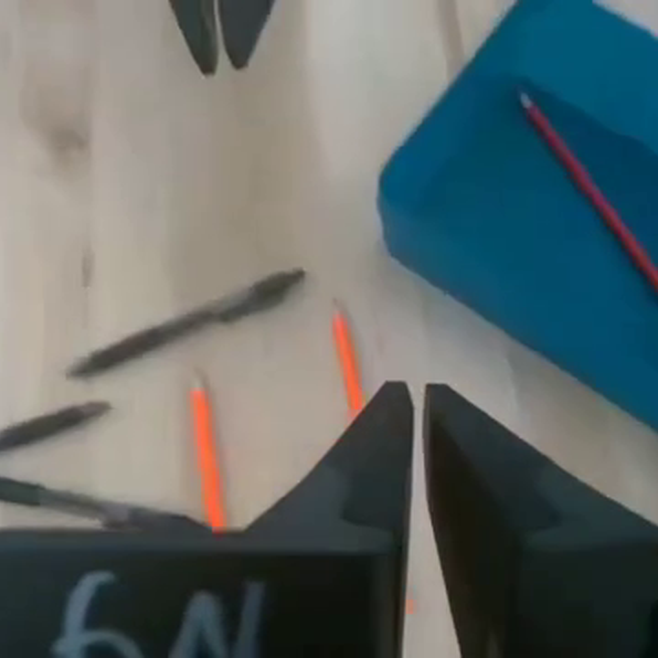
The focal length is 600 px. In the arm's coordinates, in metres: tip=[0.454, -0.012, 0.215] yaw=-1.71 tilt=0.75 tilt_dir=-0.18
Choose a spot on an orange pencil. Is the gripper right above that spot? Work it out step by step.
Orange pencil: at (351, 377)
Where the gripper would land: (358, 521)
Gap right in the image ≈ -0.005 m
Gap up in the image ≈ 0.077 m
Image right, in the arm's axes = (cos(yaw), sin(yaw)) = (cos(-1.71), sin(-1.71)) = (-0.139, -0.990)
Image up, in the arm's axes = (-sin(yaw), cos(yaw)) = (0.990, -0.139)
Move = gap right * image right + gap up * image up = -0.005 * (-0.139, -0.990) + 0.077 * (0.990, -0.139) = (0.077, -0.006) m
New position = tip + move = (0.454, -0.012) + (0.077, -0.006) = (0.531, -0.018) m
Distance to move = sqrt(0.077^2 + (-0.006)^2) = 0.077 m
Lined up (within 0.02 m)? 0.077 >= 0.02, so no
